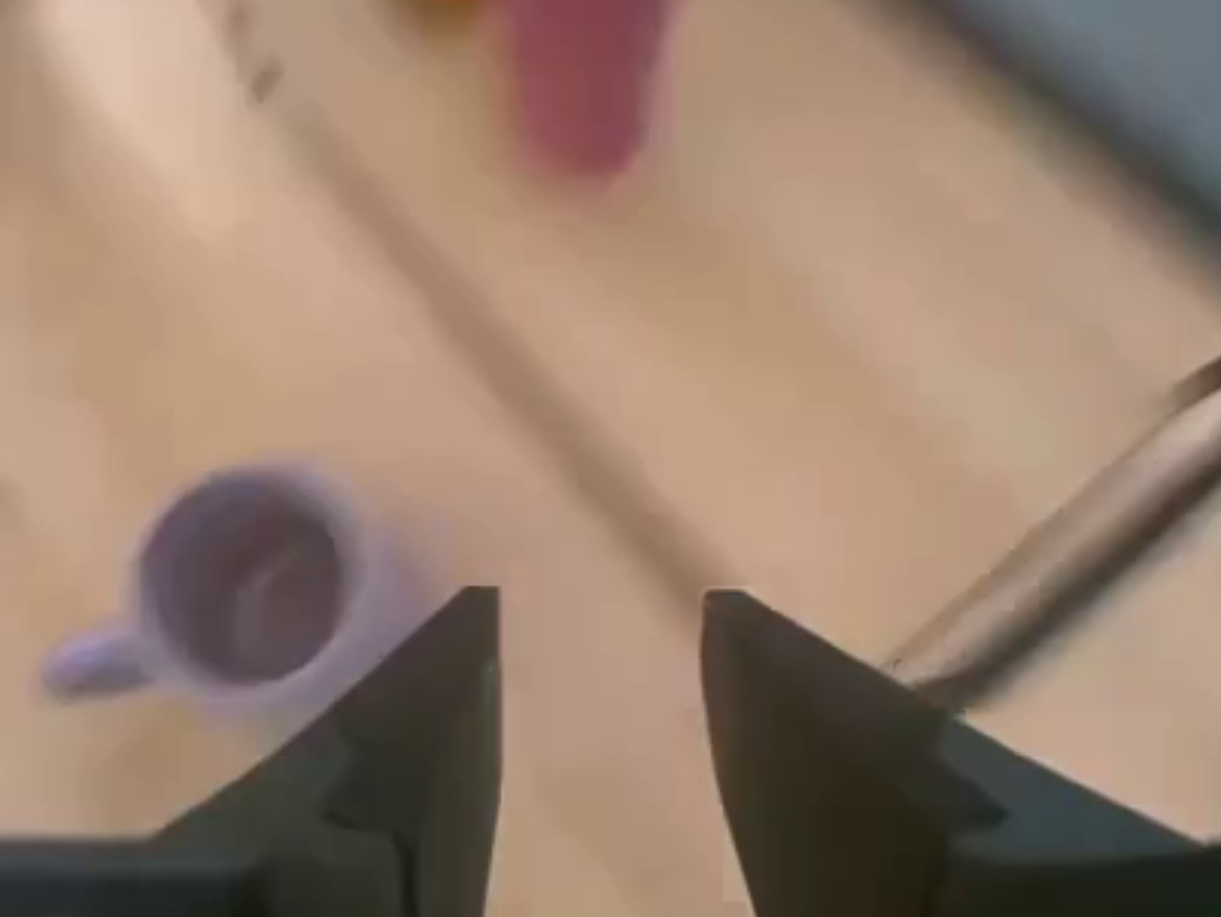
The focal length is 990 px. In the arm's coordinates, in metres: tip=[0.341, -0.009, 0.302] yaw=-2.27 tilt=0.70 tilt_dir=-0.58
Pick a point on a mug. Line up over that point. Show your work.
Mug: at (259, 581)
Spot straight below the gripper: (623, 767)
Error right in the image ≈ -0.154 m
Error up in the image ≈ 0.077 m
Image right, in the arm's axes = (cos(yaw), sin(yaw)) = (cos(-2.27), sin(-2.27)) = (-0.644, -0.765)
Image up, in the arm's axes = (-sin(yaw), cos(yaw)) = (0.765, -0.644)
Move = error right × image right + error up × image up = -0.154 × (-0.644, -0.765) + 0.077 × (0.765, -0.644) = (0.158, 0.068) m
New position = tip + move = (0.341, -0.009) + (0.158, 0.068) = (0.499, 0.059) m
Length of the move = √(0.158² + 0.068²) = 0.172 m
Already lined up (within 0.02 m)? 0.172 ≥ 0.02, so no
